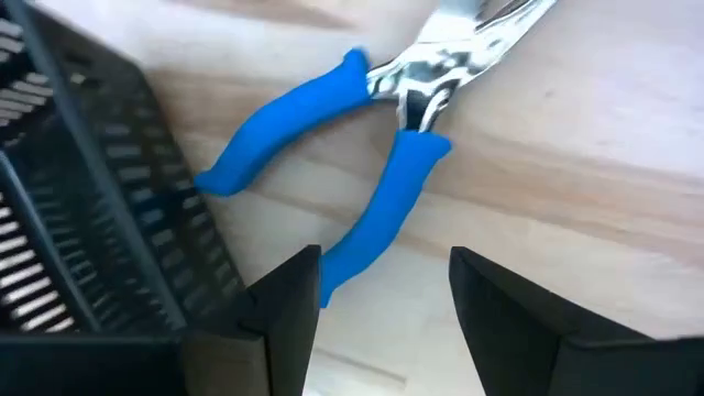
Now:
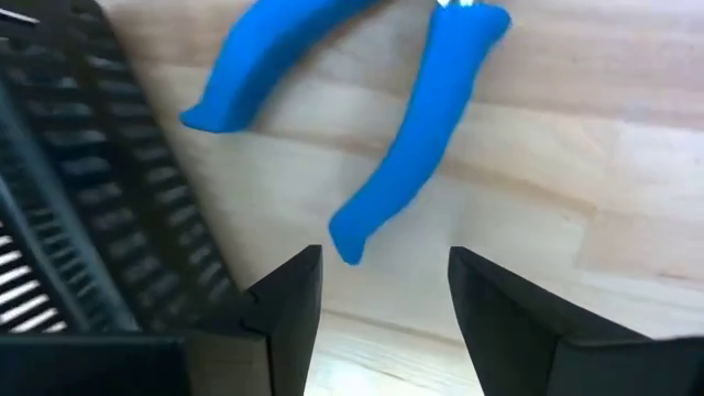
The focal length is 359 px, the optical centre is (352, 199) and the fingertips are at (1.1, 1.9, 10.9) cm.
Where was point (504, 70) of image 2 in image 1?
[450, 173]
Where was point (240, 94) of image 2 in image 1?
[246, 167]
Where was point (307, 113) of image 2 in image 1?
[294, 183]
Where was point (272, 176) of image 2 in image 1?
[265, 229]
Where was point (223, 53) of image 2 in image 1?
[237, 136]
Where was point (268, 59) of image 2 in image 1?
[271, 144]
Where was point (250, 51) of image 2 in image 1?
[259, 137]
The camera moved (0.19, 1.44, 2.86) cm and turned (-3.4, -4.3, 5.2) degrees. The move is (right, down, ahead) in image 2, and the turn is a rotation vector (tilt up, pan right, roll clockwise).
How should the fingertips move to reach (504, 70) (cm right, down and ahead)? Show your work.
Match in image 1: (450, 173)
Lens distortion: small
With the camera's turn undone = (450, 173) rotated by (3.4, 4.3, -5.2) degrees = (477, 140)
Disparity in y = 140 - 70 = 70 px
Pixels from centre = 140 - 199 = -59 px
Depth = (focal length * move down - pixels from centre * move ahead) / disparity = (359 * 1.44 - (-59) * 2.86) / 70 = (516.96 - (-168.74)) / 70 = 685.7 / 70 = 9.8 cm
Right of the camera = (x - centre x) * depth / focal length = (504 - 352) * 9.8 / 359 = 4.1 cm
Down from the camera = (y - centre y) * depth / focal length = (70 - 199) * 9.8 / 359 = -3.5 cm
Offset = (right, down, depth) - fingertips = (4.1, -3.5, 9.8) - (1.1, 1.9, 10.9) = (3.0, -5.4, -1.1) cm
Is that point where the fingertips would close? no
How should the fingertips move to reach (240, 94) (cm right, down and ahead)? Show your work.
Match in image 1: (246, 167)
Lens distortion: small
With the camera's turn undone = (246, 167) rotated by (3.4, 4.3, -5.2) degrees = (271, 155)
Disparity in y = 155 - 94 = 61 px
Pixels from centre = 155 - 199 = -44 px
Depth = (focal length * move down - pixels from centre * move ahead) / disparity = (359 * 1.44 - (-44) * 2.86) / 61 = (516.96 - (-125.84)) / 61 = 642.8 / 61 = 10.5 cm
Right of the camera = (x - centre x) * depth / focal length = (240 - 352) * 10.5 / 359 = -3.3 cm
Down from the camera = (y - centre y) * depth / focal length = (94 - 199) * 10.5 / 359 = -3.1 cm
Offset = (right, down, depth) - fingertips = (-3.3, -3.1, 10.5) - (1.1, 1.9, 10.9) = (-4.4, -5.0, -0.4) cm
Is that point where the fingertips would close? no
